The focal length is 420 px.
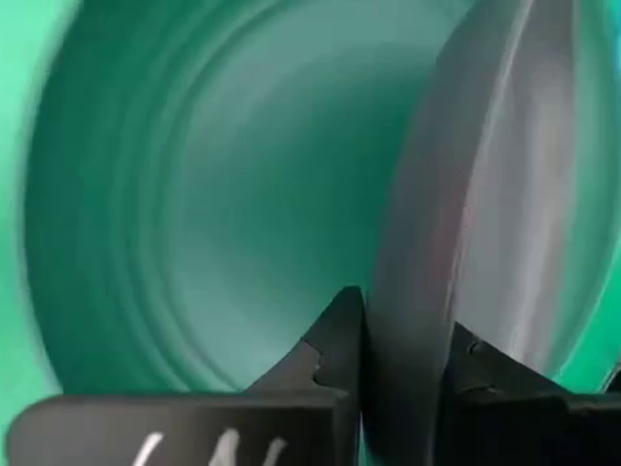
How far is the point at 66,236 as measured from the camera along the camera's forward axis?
14.3cm

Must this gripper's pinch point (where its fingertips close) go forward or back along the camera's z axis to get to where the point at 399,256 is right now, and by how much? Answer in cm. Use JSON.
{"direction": "back", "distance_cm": 3.0}

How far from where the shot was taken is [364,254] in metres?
0.173

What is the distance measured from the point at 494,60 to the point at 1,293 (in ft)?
0.509

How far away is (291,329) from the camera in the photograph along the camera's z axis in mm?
169

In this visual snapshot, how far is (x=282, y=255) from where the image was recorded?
16.7 centimetres

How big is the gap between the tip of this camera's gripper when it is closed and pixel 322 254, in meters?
0.065

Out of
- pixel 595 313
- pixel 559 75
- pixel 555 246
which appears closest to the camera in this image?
pixel 559 75

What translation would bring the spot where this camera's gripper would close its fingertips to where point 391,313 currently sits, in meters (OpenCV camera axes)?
(-0.002, -0.005, -0.031)

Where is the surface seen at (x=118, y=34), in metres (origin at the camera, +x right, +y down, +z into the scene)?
(-0.059, -0.061, 0.132)

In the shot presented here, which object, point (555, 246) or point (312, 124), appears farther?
point (555, 246)

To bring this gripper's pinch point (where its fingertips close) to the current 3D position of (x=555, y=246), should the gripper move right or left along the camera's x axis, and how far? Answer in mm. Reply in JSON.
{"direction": "right", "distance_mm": 101}

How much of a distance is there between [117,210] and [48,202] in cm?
2.0

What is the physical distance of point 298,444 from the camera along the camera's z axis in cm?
3.6

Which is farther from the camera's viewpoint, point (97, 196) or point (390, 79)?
point (390, 79)

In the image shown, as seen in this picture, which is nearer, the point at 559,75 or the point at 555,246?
the point at 559,75

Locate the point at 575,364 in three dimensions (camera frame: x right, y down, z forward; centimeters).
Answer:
(18.9, 9.4, 28.5)

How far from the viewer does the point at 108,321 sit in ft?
0.497

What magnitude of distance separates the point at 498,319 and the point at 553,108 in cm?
9.3

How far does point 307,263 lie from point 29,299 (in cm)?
9.6

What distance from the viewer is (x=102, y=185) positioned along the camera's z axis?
0.473 feet

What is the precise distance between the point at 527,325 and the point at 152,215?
0.549 feet

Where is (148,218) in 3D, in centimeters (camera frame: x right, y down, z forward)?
(-5.7, -0.5, 15.2)

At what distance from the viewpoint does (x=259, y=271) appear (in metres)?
0.165

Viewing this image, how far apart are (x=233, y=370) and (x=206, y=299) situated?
31mm

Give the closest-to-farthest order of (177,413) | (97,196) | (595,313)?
(177,413) → (97,196) → (595,313)

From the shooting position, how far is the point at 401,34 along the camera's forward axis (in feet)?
0.534
